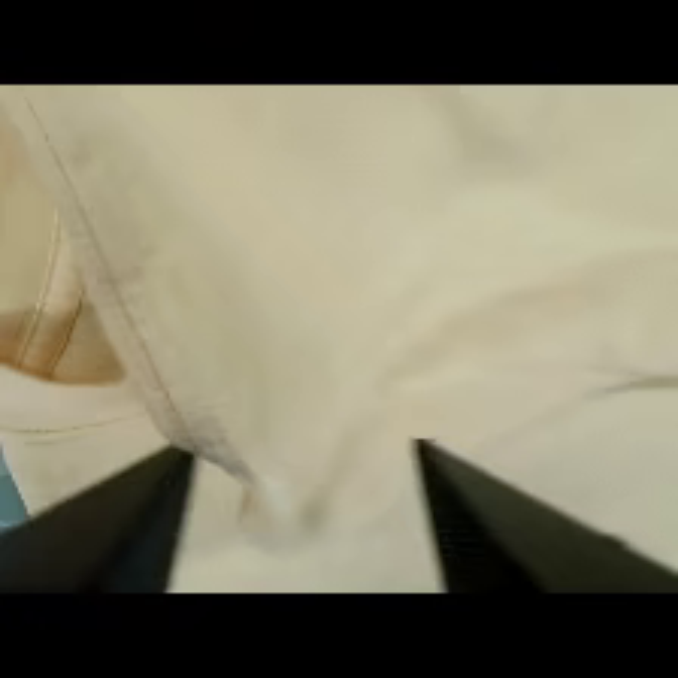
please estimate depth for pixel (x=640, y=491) Approximately 31.9 centimetres.
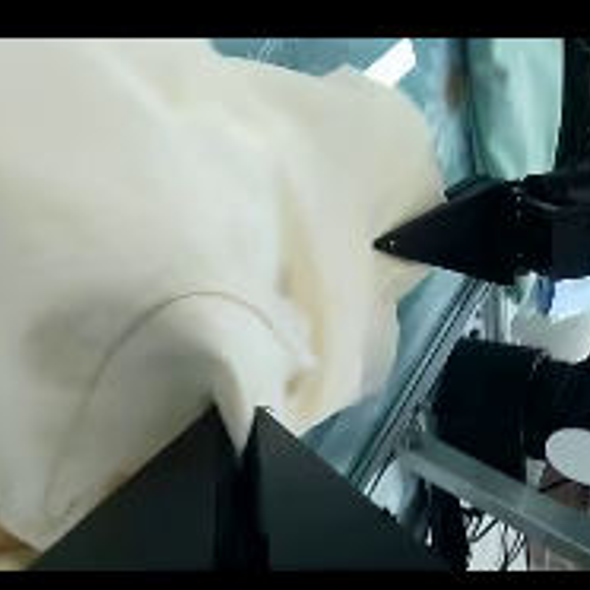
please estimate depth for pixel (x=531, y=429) Approximately 61.4 centimetres.
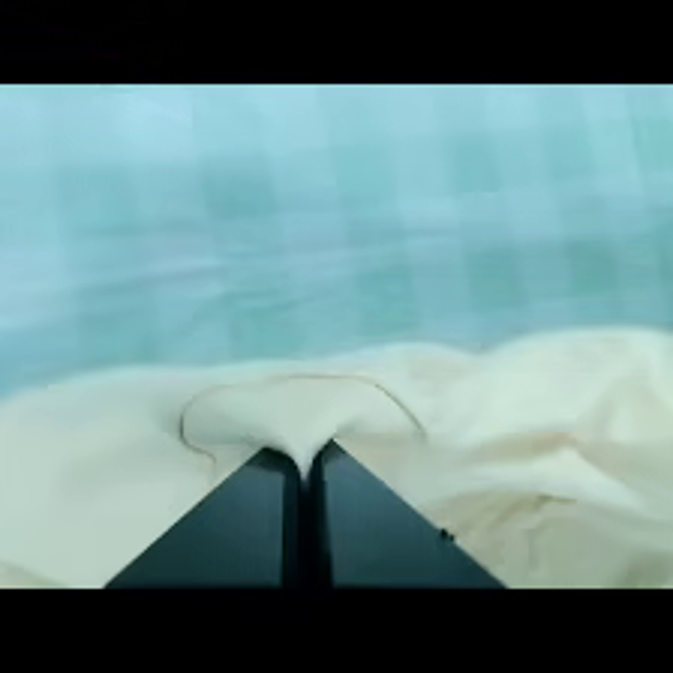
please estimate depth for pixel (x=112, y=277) Approximately 36.7 centimetres.
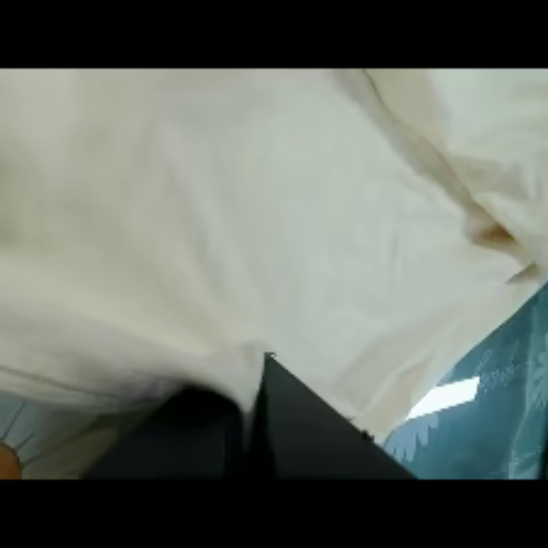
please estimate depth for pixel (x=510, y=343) Approximately 54.0 centimetres.
